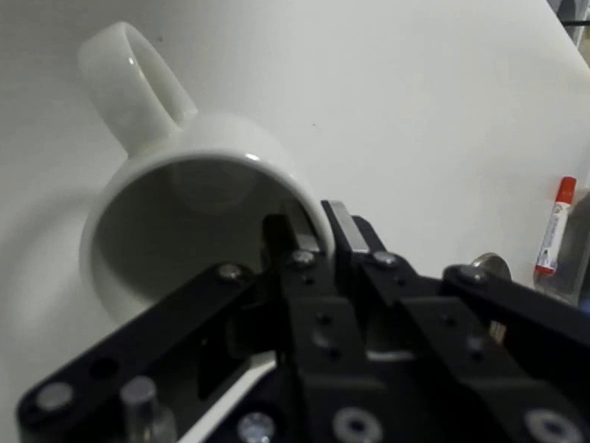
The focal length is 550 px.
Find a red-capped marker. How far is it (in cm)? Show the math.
Pixel: (555, 225)
Edges: (543, 276), (570, 177)
Apparent size = sqrt((570 - 543)^2 + (276 - 177)^2) = 103 px
Real size ≈ 13.4 cm
Distance = focal length * real size / apparent size = 550 * 13.4 / 103 = 71.6 cm
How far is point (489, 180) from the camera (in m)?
0.550
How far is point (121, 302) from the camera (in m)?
0.176
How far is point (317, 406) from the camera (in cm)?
7.6
